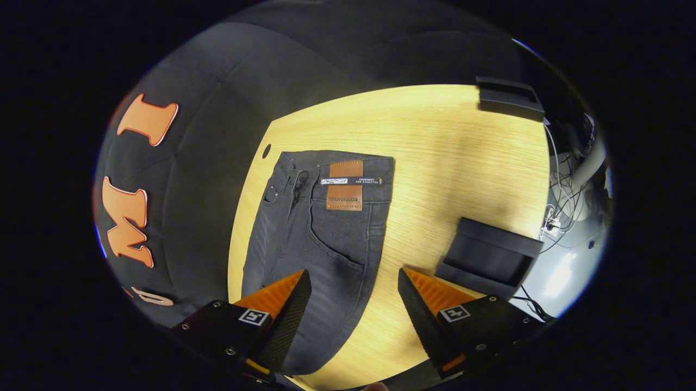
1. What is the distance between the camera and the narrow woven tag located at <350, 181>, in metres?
About 0.215 m from the camera.
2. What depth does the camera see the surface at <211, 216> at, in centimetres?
49.3 cm, roughly.
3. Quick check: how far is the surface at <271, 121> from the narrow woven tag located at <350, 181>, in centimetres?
About 58.0 cm.
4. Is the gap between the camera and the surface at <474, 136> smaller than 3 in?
no
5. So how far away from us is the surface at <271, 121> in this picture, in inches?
Approximately 22.8 in.
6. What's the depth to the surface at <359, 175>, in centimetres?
21.0 cm.
